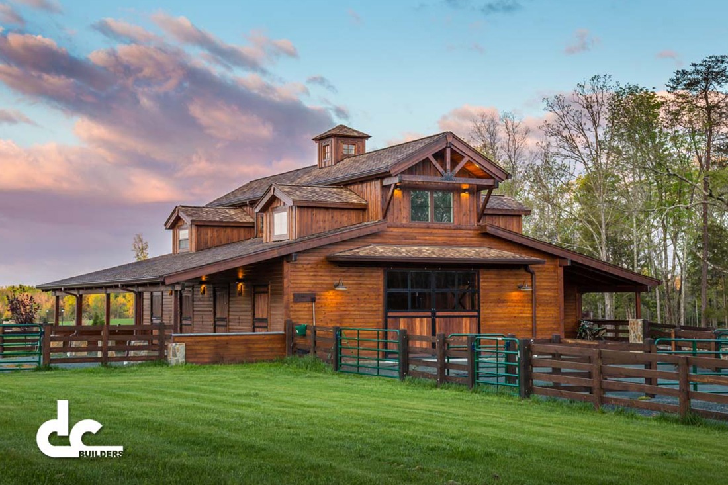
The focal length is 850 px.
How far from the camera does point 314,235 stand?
27.2 meters

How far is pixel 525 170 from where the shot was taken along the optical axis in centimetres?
5328

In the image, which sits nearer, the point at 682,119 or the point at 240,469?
the point at 240,469

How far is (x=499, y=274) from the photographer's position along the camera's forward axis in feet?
95.0

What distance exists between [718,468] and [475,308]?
19.0m

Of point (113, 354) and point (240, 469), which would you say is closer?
point (240, 469)

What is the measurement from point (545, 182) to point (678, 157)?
26.8 feet

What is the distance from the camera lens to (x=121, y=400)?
547 inches

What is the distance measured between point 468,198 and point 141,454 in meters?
21.7

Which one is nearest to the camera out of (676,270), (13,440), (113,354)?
(13,440)

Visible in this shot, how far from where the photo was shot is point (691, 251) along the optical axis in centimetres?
4947

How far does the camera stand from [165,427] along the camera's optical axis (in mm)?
10734

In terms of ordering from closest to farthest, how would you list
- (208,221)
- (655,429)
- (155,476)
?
(155,476)
(655,429)
(208,221)

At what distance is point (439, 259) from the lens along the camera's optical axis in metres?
26.6

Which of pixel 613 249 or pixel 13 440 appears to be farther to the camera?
pixel 613 249

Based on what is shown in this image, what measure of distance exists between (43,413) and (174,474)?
4.71m

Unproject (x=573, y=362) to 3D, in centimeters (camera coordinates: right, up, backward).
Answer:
(367, -211, -1483)

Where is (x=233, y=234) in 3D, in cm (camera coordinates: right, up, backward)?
(-556, 34, -3603)

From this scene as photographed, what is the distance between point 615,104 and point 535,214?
1240 centimetres

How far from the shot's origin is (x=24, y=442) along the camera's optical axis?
941cm

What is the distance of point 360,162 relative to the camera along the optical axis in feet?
106

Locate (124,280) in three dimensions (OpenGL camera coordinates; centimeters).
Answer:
(-872, -140, -3081)

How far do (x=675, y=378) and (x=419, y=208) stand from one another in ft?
53.1
